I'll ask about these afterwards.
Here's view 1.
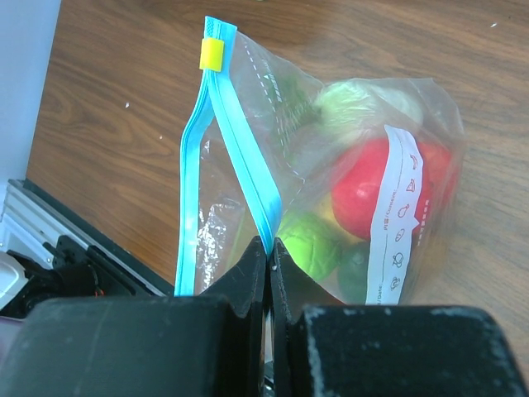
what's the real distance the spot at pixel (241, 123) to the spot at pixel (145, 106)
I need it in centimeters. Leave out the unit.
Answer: 41.5
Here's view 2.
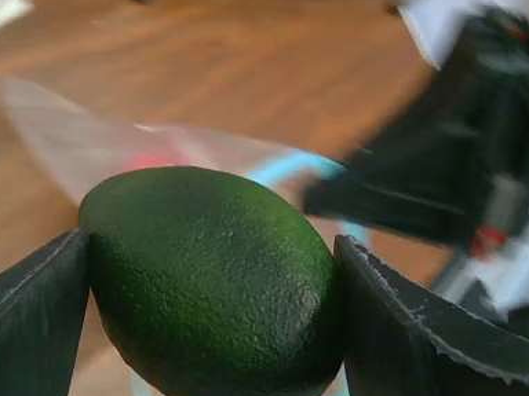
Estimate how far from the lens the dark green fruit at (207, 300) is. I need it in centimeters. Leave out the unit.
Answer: 11.6
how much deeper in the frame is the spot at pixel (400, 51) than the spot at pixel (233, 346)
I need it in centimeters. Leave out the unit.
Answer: 61.8
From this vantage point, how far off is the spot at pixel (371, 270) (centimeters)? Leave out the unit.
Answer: 11.3
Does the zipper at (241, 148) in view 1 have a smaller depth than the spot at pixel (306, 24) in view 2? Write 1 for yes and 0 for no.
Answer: 1
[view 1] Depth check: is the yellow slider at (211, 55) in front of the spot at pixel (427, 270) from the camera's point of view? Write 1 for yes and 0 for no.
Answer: 1
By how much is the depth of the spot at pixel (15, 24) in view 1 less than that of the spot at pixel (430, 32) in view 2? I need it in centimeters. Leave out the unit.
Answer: 22.5
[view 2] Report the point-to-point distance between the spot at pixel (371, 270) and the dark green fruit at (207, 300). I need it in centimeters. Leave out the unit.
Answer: 3.5
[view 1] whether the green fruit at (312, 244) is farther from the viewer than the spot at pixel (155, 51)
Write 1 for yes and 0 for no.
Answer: 0
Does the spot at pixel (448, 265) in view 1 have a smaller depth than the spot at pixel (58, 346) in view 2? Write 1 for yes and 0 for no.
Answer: 0
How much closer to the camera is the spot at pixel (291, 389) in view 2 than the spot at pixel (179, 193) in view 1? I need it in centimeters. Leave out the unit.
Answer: 35.4
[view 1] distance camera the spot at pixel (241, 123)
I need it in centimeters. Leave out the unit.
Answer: 13.1
